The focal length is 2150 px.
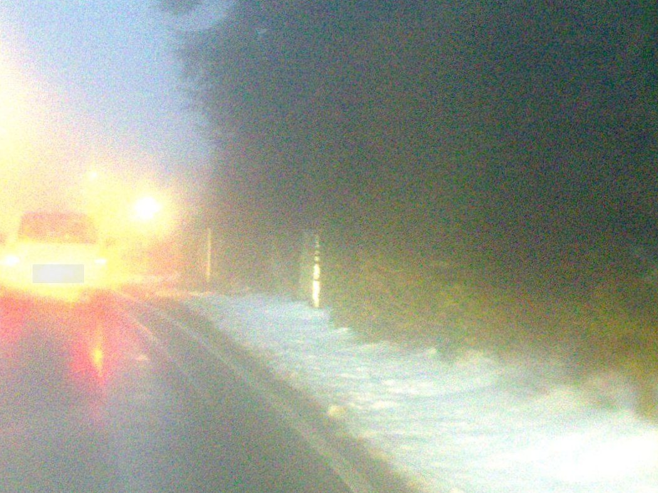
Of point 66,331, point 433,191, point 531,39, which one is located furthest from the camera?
point 66,331

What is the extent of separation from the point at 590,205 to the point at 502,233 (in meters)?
0.70

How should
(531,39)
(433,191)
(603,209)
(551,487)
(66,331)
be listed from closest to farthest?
1. (551,487)
2. (603,209)
3. (531,39)
4. (433,191)
5. (66,331)

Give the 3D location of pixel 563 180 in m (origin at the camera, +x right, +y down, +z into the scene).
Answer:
(1.45, -0.41, 13.42)

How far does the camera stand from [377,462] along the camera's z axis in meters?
12.8

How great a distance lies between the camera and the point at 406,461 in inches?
512

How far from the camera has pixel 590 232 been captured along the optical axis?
12.8m

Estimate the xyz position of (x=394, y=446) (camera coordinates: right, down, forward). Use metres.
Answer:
(0.40, 1.22, 13.22)

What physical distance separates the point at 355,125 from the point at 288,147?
10.5m

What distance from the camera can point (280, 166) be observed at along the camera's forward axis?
32.9m

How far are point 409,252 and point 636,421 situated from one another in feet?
19.8

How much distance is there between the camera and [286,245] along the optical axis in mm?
33563

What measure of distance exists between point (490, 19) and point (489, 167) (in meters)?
0.99

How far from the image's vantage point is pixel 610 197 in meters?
14.5

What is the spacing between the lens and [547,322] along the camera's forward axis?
13.7 meters

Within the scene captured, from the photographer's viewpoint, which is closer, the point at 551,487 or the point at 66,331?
the point at 551,487

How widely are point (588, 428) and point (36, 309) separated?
1747cm

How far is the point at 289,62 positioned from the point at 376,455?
61.1 feet

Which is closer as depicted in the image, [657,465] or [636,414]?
[657,465]

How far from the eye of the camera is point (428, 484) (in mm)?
11668

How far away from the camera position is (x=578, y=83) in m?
13.4

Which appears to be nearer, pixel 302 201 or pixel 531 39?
pixel 531 39

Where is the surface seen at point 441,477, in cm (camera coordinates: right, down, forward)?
(62, 126, 1184)
